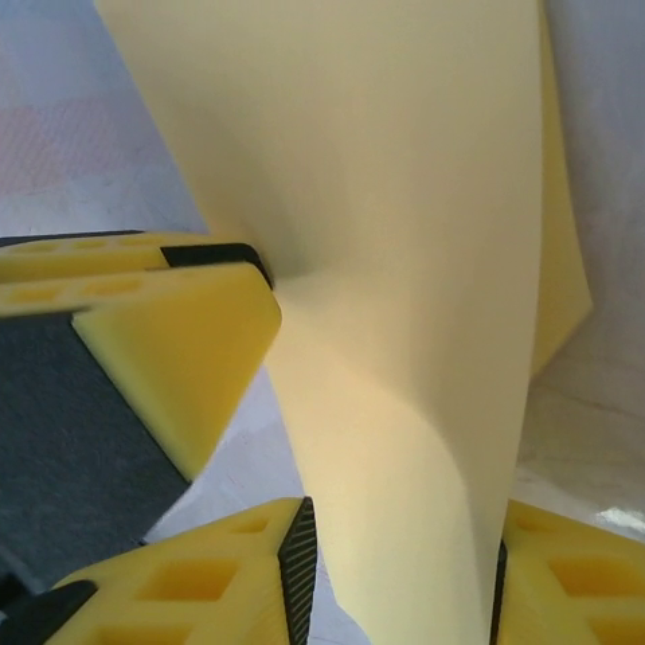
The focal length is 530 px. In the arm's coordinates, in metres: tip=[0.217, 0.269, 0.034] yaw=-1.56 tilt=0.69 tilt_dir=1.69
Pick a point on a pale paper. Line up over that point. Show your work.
Pale paper: pixel (366, 131)
Spot straight below the gripper: (464, 448)
Offset right in the image ~ -0.025 m
Offset up in the image ~ 0.059 m
Image right, in the arm's axes = (cos(yaw), sin(yaw)) = (cos(-1.56), sin(-1.56)) = (0.011, -1.000)
Image up, in the arm's axes = (-sin(yaw), cos(yaw)) = (1.000, 0.011)
Move = offset right * image right + offset up * image up = -0.025 * (0.011, -1.000) + 0.059 * (1.000, 0.011) = (0.059, 0.026) m
New position = tip + move = (0.217, 0.269) + (0.059, 0.026) = (0.276, 0.295) m
Length of the move = sqrt(0.059**2 + 0.026**2) = 0.064 m
Lined up to begin with (within 0.02 m)? 0.064 >= 0.02, so no
